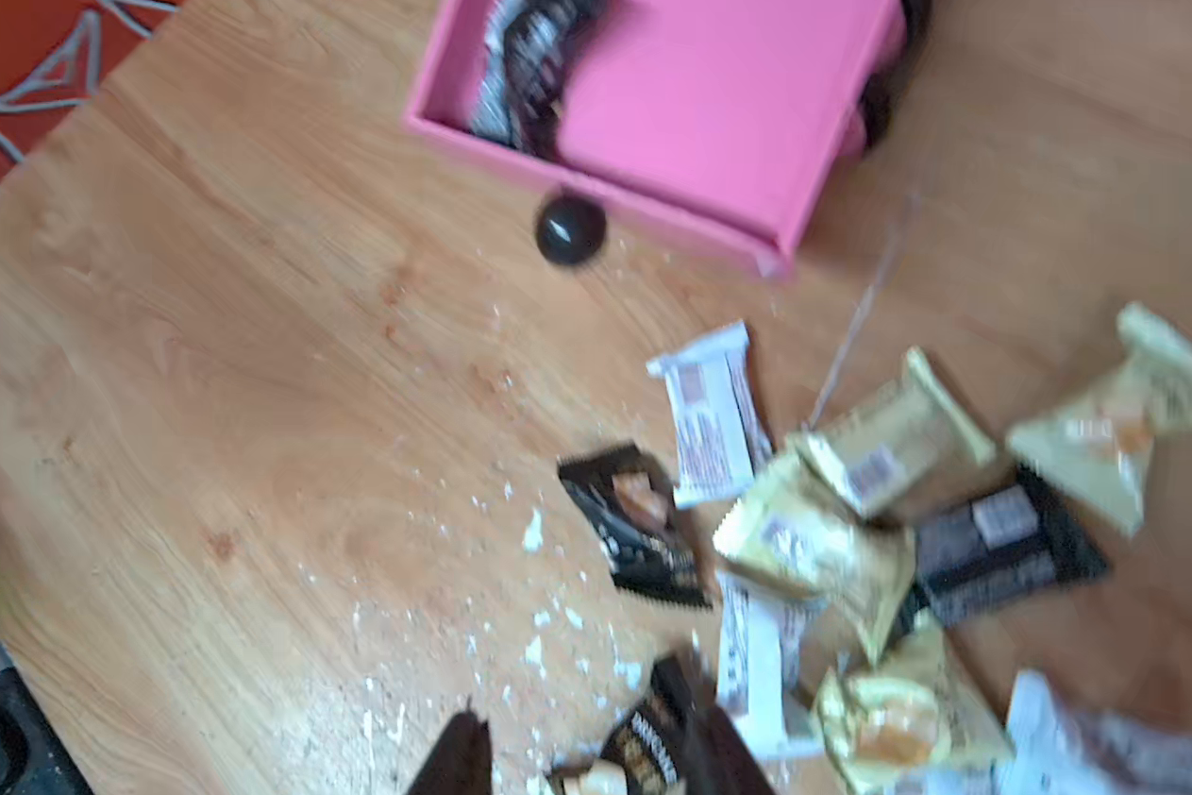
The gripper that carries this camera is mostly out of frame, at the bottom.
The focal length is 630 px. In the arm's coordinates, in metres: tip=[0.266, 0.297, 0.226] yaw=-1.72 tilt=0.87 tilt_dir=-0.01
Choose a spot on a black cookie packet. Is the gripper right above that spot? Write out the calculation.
Black cookie packet: at (646, 737)
Where the gripper would land: (660, 695)
Offset right in the image ≈ -0.006 m
Offset up in the image ≈ -0.015 m
Image right, in the arm's axes = (cos(yaw), sin(yaw)) = (cos(-1.72), sin(-1.72)) = (-0.149, -0.989)
Image up, in the arm's axes = (-sin(yaw), cos(yaw)) = (0.989, -0.149)
Move = offset right × image right + offset up × image up = -0.006 × (-0.149, -0.989) + (-0.015) × (0.989, -0.149) = (-0.014, 0.008) m
New position = tip + move = (0.266, 0.297) + (-0.014, 0.008) = (0.252, 0.305) m
Length of the move = √((-0.014)² + 0.008²) = 0.016 m
Lined up (within 0.02 m)? 0.016 < 0.02, so yes
